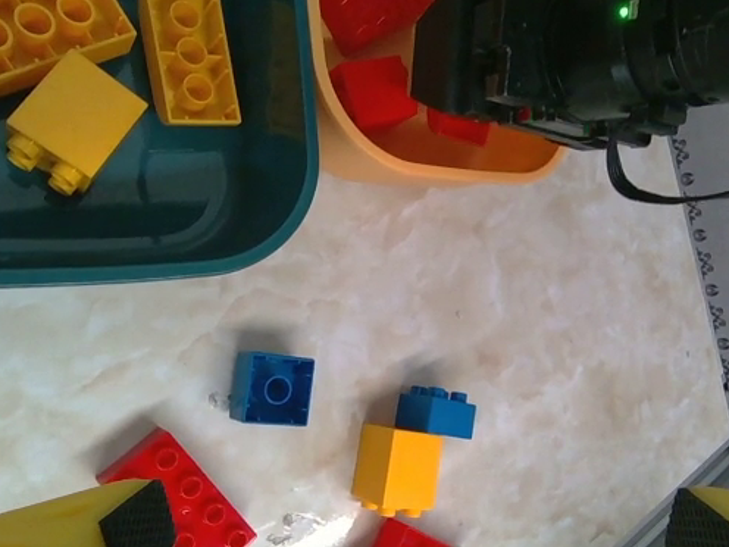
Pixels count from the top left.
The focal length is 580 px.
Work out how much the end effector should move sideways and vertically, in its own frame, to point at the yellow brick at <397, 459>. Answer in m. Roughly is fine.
left: 0.01 metres / down: 0.13 metres

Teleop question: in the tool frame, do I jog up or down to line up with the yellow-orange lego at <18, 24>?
up

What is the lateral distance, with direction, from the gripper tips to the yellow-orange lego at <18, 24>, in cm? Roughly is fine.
left: 15 centimetres

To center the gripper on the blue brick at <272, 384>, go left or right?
left

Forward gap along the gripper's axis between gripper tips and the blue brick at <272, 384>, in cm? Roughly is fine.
approx. 15 centimetres

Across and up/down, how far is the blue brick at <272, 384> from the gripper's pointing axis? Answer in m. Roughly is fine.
left: 0.07 metres / down: 0.08 metres

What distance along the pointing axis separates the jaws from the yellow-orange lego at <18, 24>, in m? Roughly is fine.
approx. 0.17 metres

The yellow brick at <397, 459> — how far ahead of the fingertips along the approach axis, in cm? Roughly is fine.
approx. 16 centimetres

